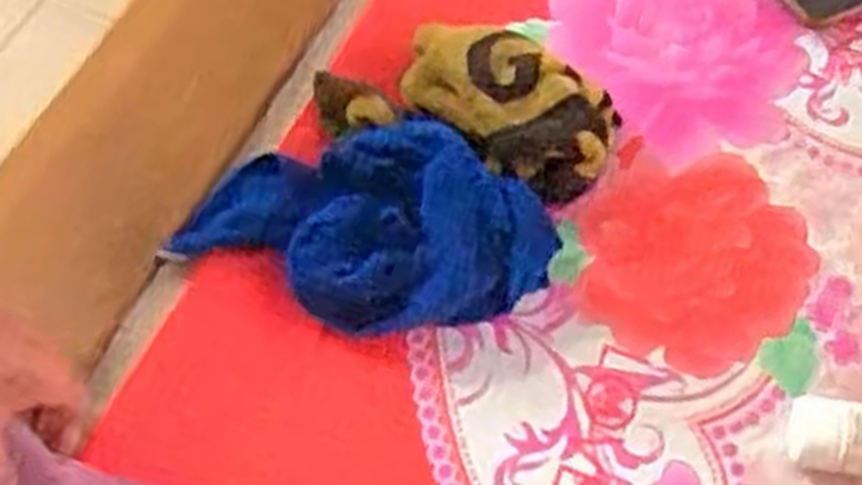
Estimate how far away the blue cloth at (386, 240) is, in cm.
73.7
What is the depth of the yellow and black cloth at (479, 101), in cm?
79.2
